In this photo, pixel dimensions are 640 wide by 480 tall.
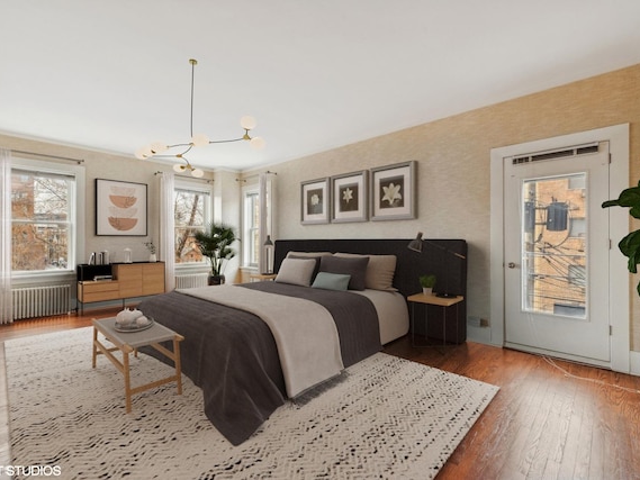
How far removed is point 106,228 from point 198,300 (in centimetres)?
332

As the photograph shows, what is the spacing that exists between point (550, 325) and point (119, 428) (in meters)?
3.66

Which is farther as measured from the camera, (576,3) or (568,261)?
(568,261)

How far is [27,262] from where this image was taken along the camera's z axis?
4974mm

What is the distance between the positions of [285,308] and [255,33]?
6.98 ft

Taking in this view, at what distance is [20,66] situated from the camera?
3.00 m

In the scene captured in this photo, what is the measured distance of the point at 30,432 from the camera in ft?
6.92

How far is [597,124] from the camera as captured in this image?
300 cm

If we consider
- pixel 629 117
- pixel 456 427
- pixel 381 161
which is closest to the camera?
pixel 456 427

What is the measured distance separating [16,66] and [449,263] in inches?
176

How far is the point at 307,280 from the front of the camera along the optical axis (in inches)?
166

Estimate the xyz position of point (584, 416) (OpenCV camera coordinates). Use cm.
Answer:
(176, 117, 227)

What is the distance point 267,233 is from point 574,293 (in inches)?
178

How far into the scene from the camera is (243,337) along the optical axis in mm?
2372

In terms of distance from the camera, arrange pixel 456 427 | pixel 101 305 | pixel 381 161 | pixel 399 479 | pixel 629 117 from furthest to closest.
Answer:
pixel 101 305
pixel 381 161
pixel 629 117
pixel 456 427
pixel 399 479

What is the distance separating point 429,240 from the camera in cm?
395

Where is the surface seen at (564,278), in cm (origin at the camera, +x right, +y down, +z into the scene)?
(229, 36, 320)

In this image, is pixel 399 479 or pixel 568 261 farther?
pixel 568 261

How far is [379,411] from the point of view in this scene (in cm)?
231

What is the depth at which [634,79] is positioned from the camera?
286cm

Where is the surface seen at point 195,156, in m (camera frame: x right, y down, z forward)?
(-2.19, -1.46, 6.01)

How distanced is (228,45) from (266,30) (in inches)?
14.1

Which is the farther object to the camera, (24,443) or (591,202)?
(591,202)
